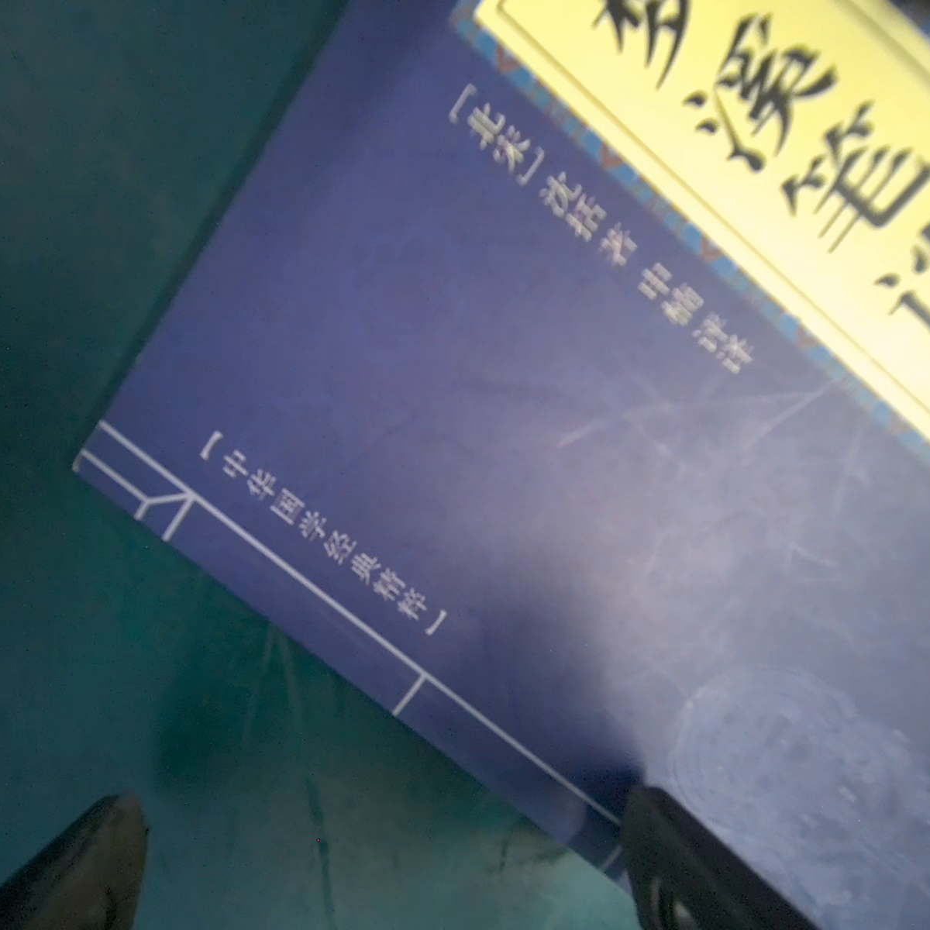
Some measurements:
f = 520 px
(1) Can you confirm the blue cover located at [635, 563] lies to the right of the end effector? Reply YES or NO.
Solution: YES
(2) If the hand keeps moving straight where it points, how far until the fingertips are level with the blue cover?
Solution: about 0.013 m
(3) For the tool to point directly at the blue cover, does it move up or down in the camera picture?
Solution: up
